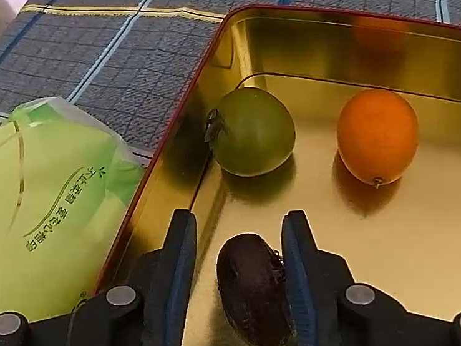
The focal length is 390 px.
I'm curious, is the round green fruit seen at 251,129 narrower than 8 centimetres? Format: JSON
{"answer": true}
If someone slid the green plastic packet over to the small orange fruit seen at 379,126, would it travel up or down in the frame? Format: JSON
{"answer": "up"}
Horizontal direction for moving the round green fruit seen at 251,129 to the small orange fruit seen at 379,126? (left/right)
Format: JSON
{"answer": "right"}
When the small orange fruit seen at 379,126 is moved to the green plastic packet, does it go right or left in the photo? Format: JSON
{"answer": "left"}
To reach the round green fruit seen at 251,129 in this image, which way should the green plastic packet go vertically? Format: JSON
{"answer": "up"}
